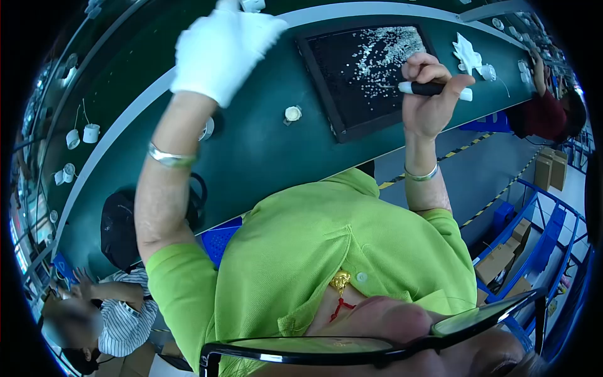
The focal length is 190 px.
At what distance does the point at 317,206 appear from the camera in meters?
0.244

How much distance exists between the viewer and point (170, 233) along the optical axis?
193 millimetres

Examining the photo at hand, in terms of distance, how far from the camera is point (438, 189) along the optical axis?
274 mm

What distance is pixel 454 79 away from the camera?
0.413 ft

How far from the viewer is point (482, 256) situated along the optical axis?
4.116 ft

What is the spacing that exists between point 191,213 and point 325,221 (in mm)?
278

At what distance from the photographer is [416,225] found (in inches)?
8.40

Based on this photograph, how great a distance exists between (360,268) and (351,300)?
0.036 metres

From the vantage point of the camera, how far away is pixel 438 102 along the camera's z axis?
160 mm

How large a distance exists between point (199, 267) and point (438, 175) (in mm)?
378

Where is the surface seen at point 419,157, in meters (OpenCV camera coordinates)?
(0.162, -0.060, 0.238)

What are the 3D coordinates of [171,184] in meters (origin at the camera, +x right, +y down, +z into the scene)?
(-0.144, -0.016, 0.170)

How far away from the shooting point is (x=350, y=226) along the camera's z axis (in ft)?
0.685

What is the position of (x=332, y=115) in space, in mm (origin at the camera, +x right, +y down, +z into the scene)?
(45, -140, 299)

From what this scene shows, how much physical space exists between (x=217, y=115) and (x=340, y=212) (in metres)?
0.268

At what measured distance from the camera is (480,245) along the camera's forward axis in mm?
1984
